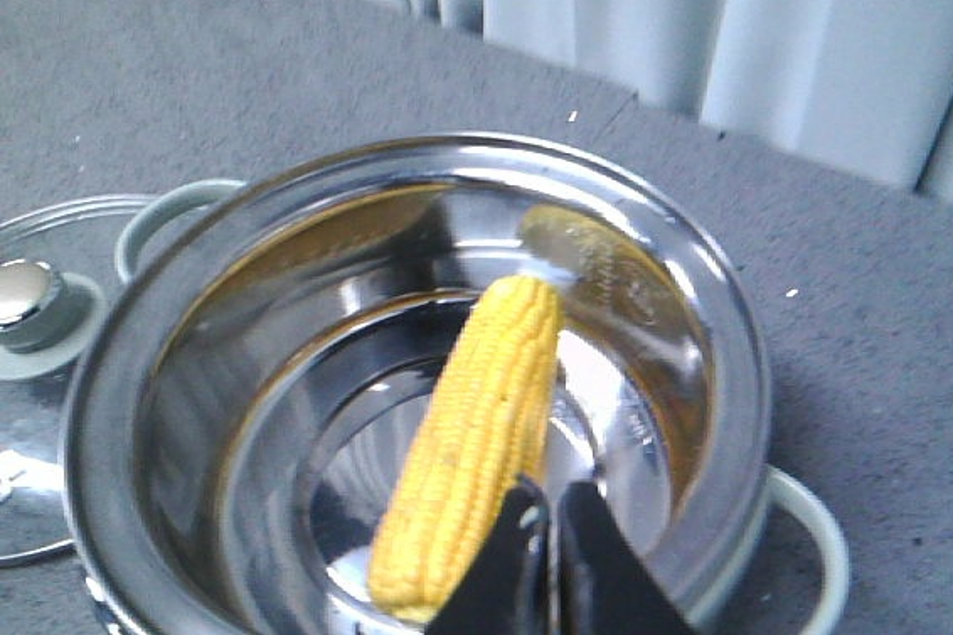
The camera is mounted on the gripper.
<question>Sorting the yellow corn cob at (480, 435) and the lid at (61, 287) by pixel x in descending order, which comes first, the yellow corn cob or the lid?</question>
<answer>The yellow corn cob.</answer>
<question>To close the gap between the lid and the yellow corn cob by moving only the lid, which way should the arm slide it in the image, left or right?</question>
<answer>Right.</answer>
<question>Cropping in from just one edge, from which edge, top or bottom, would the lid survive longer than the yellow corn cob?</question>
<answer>Bottom.</answer>
